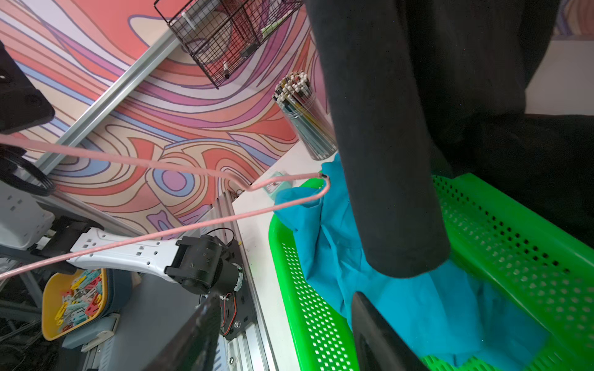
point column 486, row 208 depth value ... 8.7 in
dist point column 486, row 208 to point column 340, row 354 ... 9.0 in
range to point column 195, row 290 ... 14.6 in
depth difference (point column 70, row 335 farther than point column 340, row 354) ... 12.7 in
